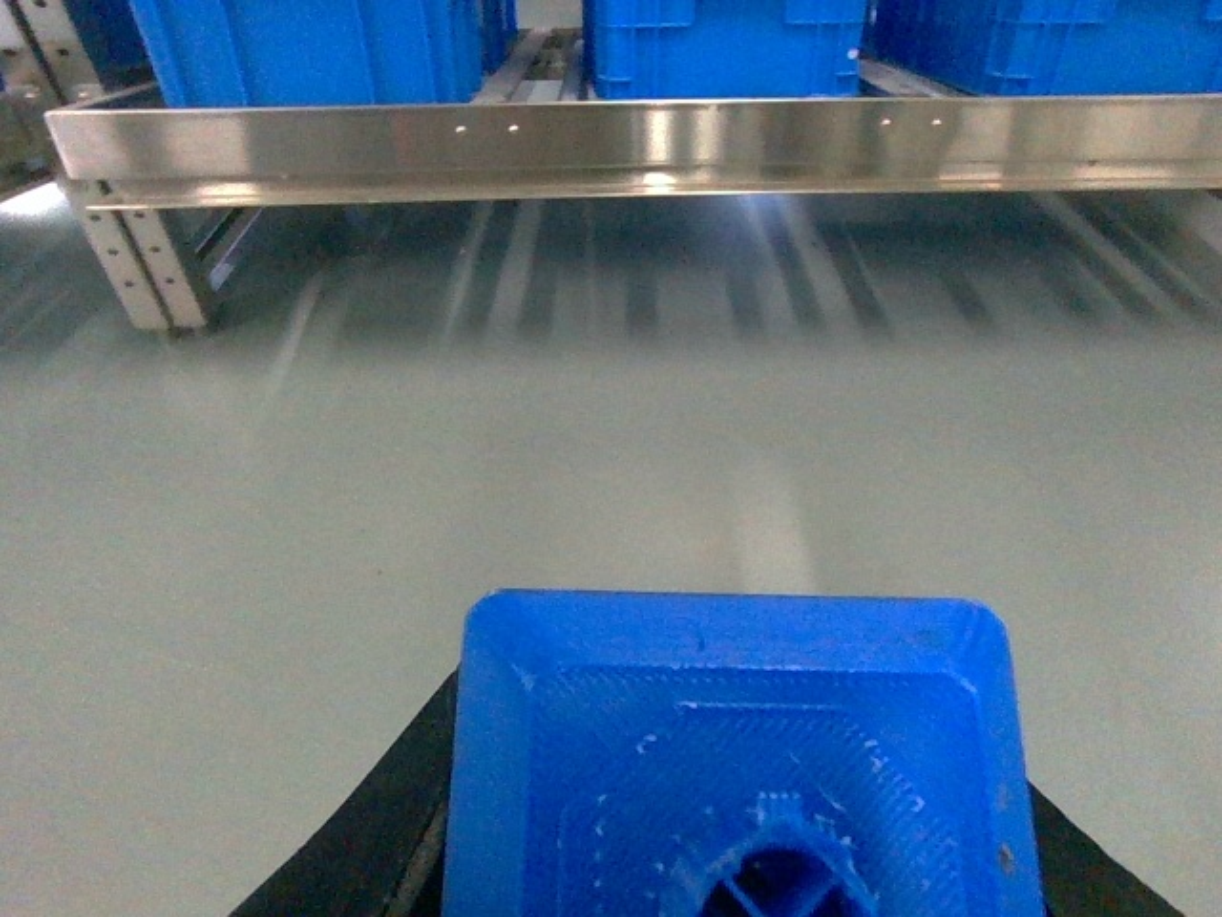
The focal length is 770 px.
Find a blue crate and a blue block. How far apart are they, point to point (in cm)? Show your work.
Blue crate: pixel (652, 48), depth ≈ 87.6 cm
Blue block: pixel (673, 755), depth ≈ 6.1 cm
Difference across the image ≈ 51.7 cm
Depth difference = 87.6 - 6.1 = 81.5 cm
Distance = √(difference across the image² + depth difference²) = √(51.7² + 81.5²) = 96.5 cm
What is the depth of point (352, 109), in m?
0.824
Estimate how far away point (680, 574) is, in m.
0.847
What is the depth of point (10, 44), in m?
0.891
